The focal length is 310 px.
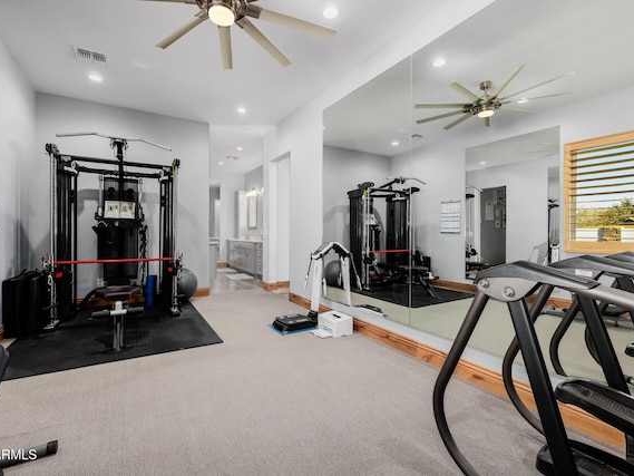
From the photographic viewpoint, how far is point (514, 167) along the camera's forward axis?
97.7 inches

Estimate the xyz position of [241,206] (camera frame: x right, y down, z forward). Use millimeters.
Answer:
(-2297, -946, 9417)

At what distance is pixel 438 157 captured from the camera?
9.94ft

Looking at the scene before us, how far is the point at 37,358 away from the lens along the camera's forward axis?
2753 millimetres

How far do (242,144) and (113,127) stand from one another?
2.59 meters

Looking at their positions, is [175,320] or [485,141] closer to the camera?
[485,141]

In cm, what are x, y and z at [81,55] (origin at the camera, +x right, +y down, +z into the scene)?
(-263, -205, 346)

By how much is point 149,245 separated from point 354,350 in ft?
12.8

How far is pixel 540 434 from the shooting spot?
1.75 metres

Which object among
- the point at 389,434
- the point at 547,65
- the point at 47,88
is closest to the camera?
the point at 389,434

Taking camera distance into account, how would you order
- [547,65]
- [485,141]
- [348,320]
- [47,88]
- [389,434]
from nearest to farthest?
1. [389,434]
2. [547,65]
3. [485,141]
4. [348,320]
5. [47,88]

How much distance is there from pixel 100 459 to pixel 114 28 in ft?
11.8

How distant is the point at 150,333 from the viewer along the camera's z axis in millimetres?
3471

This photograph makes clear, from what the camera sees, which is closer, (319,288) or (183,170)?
(319,288)

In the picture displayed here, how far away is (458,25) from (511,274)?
2393 millimetres

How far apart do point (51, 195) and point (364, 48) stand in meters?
3.98

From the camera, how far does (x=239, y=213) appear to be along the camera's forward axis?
9.60 m

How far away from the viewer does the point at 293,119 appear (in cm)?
515

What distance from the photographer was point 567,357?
210cm

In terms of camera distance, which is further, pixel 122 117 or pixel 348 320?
pixel 122 117

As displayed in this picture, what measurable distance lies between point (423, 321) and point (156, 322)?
3.19 meters

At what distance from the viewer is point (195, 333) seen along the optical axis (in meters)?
3.46

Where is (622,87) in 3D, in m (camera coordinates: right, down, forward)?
(1.80, -0.89, 1.86)
